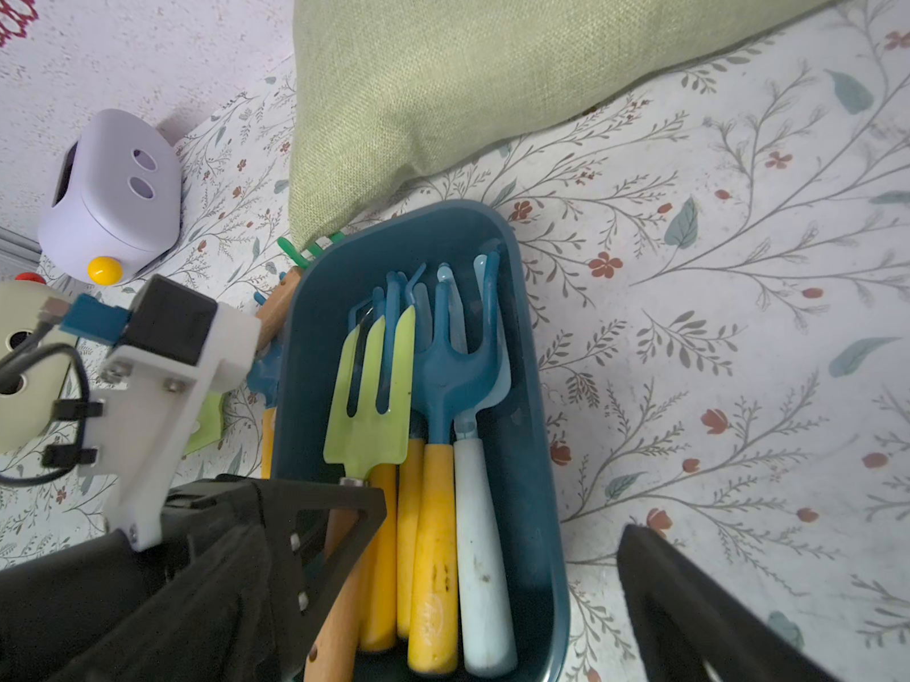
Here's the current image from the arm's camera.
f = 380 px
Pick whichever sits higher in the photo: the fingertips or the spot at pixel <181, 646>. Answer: The fingertips.
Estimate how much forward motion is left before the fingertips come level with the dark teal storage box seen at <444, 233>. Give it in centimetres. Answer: Roughly 19.0cm.
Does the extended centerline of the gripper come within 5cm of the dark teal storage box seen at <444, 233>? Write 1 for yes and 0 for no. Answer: 1
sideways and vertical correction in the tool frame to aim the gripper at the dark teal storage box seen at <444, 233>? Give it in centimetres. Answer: Left by 0.1cm, up by 3.1cm.
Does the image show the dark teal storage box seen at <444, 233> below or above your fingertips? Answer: Above.
